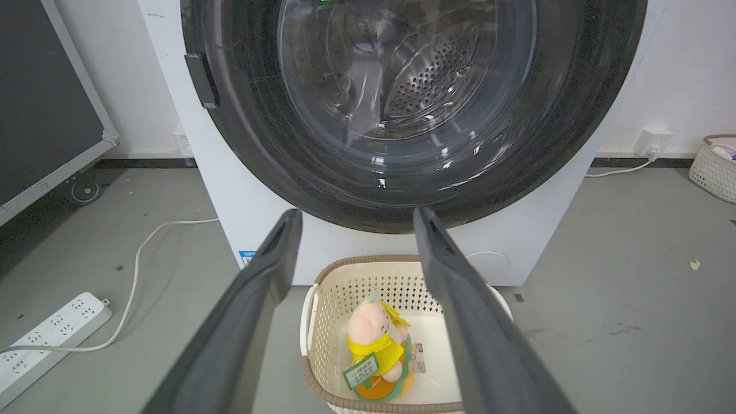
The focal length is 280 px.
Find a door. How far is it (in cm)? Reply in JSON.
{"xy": [402, 190], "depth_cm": 40.7}
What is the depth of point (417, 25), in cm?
34.8
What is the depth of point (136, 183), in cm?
103.5
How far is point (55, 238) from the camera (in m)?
0.809
